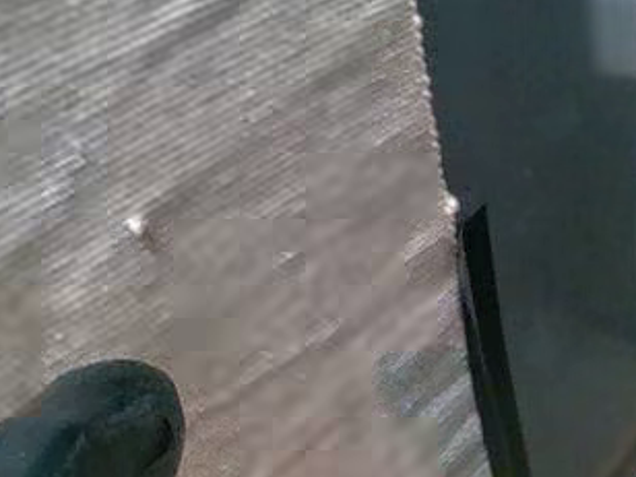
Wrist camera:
What's the distance from my viewpoint to the spot at pixel column 471, row 393?
(a) 331 millimetres
(b) 224 millimetres
(c) 151 millimetres
Answer: (b) 224 millimetres
The spot at pixel column 511, row 277 is how far from the camera?
(a) 113 millimetres
(b) 224 millimetres
(c) 441 millimetres
(d) 58 millimetres
Answer: (b) 224 millimetres
How much farther away does the spot at pixel column 529, row 440 sit than the spot at pixel column 290, row 62?
(a) 88 millimetres
(b) 44 millimetres
(c) 21 millimetres
Answer: (a) 88 millimetres
Any idea how far the spot at pixel column 511, row 277 is from the spot at pixel column 420, row 48?
(a) 73 millimetres
(b) 119 millimetres
Answer: (a) 73 millimetres
Range to the spot at pixel column 122, row 106?
(a) 292 millimetres
(b) 142 millimetres
Answer: (b) 142 millimetres
Tell me how far into the scene the spot at pixel column 420, row 48 sits, measured from the camera.
(a) 294 millimetres
(b) 181 millimetres
(c) 476 millimetres
Answer: (b) 181 millimetres
what is distance of the spot at pixel column 36, row 71 to the camera
(a) 133 millimetres
(b) 68 millimetres
Answer: (a) 133 millimetres
